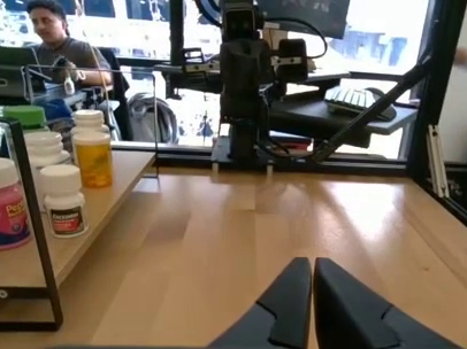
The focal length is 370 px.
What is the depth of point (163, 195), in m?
0.561
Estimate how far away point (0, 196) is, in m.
0.331
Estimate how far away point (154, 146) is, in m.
0.742
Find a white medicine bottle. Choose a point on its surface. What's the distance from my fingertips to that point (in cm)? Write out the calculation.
Where the fingertips would meet: pixel (312, 274), depth ≈ 11.0 cm
White medicine bottle: pixel (63, 196), depth ≈ 36.2 cm
Ahead = object depth − fingertip depth = 36.2 − 11.0 = 25.2 cm
Right of the fingertips ≈ -21.9 cm
Down from the fingertips ≈ -3.2 cm
Straight-line distance = √(ahead² + right² + down²) = √(25.2² + (-21.9)² + (-3.2)²) = 33.5 cm
